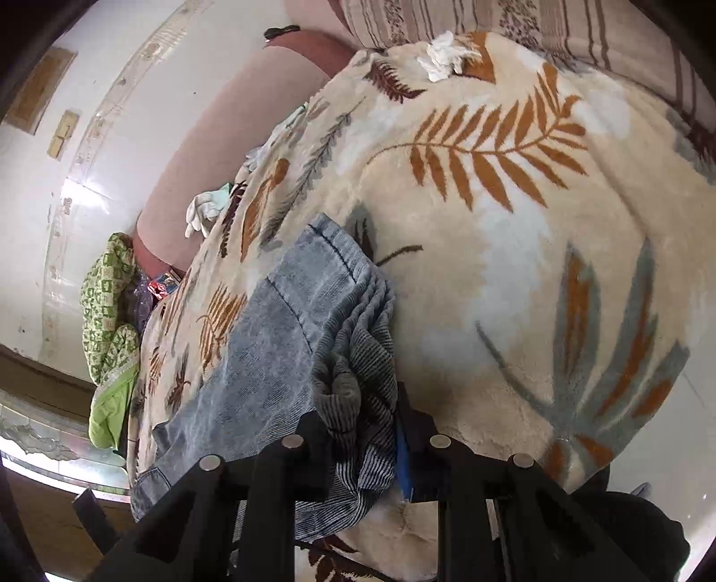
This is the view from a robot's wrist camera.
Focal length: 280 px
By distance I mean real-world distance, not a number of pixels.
The distance from pixel (x=521, y=410) to pixel (x=510, y=146) is 15.8 cm.
Depth-wise, of pixel (x=493, y=261) and pixel (x=433, y=102), the nearer is pixel (x=493, y=261).
For pixel (x=355, y=456) versus pixel (x=409, y=364), the deeper object is pixel (x=409, y=364).
